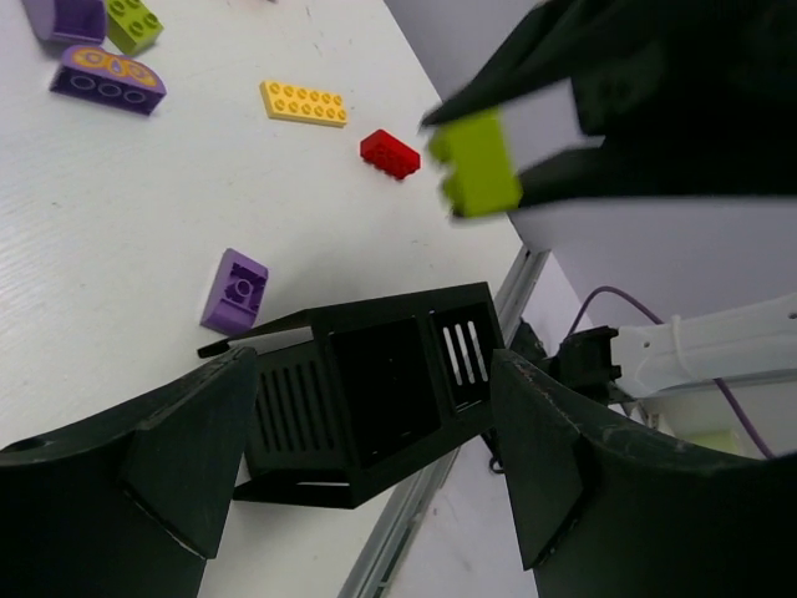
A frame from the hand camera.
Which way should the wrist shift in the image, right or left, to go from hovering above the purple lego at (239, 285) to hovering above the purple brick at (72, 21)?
Left.
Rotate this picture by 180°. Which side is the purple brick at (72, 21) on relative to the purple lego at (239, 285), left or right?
Right.
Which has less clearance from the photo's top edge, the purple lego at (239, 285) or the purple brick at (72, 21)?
The purple brick.
